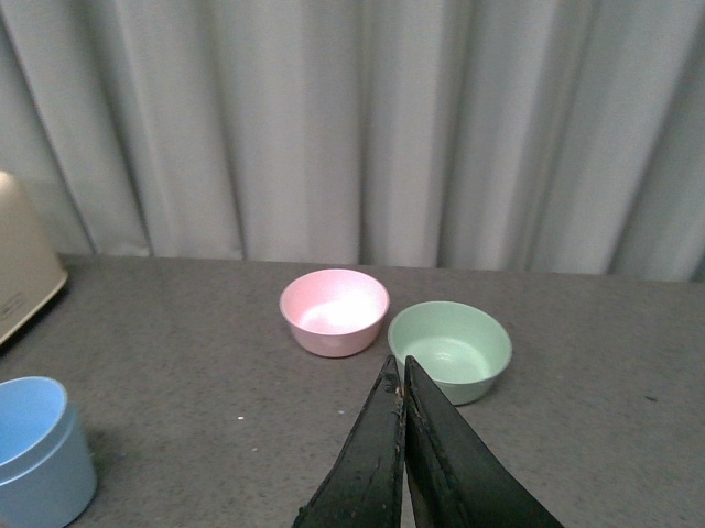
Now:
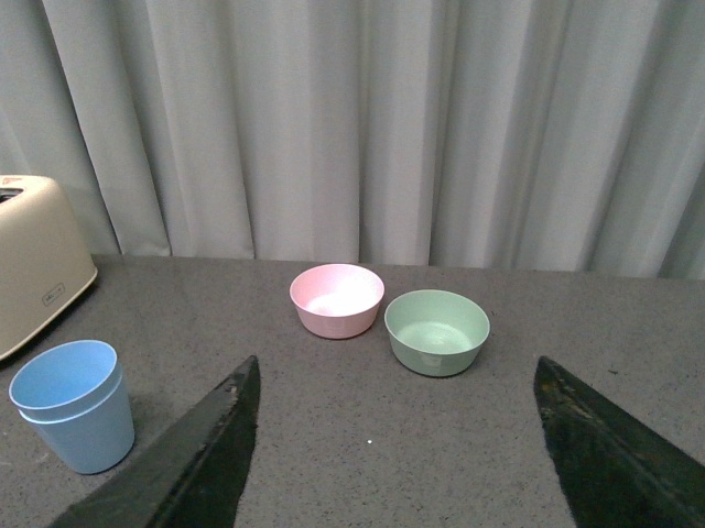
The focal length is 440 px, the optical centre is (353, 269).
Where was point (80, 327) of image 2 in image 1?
[45, 342]
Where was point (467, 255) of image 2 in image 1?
[480, 255]
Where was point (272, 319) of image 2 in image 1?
[261, 333]
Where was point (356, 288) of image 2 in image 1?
[356, 298]
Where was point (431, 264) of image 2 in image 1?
[439, 266]
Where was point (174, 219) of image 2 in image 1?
[153, 216]
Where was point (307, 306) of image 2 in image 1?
[301, 320]
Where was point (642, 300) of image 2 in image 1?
[677, 309]
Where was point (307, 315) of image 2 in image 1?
[301, 332]
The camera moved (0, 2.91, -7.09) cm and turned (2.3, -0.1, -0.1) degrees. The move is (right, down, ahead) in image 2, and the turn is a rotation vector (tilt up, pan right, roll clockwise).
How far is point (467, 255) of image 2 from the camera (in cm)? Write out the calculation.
Match in image 1: (480, 255)
Lens distortion: small
With the camera's turn undone = (480, 255) rotated by (-2.3, 0.1, 0.1) degrees = (481, 273)
Disparity in y = 273 - 255 = 18 px
Pixels from centre = 273 - 269 = 4 px
Depth = (focal length · move down - pixels from centre · move ahead) / disparity = (440 · 2.91 - 4 · (-7.09)) / 18 = (1280.4 - (-28.36)) / 18 = 1308.76 / 18 = 72.7 cm
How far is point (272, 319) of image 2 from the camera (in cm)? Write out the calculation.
Match in image 1: (261, 333)
Lens distortion: small
With the camera's turn undone = (261, 333) rotated by (-2.3, 0.1, 0.1) degrees = (261, 351)
Disparity in y = 351 - 319 = 32 px
Pixels from centre = 351 - 269 = 82 px
Depth = (focal length · move down - pixels from centre · move ahead) / disparity = (440 · 2.91 - 82 · (-7.09)) / 32 = (1280.4 - (-581.38)) / 32 = 1861.78 / 32 = 58.2 cm
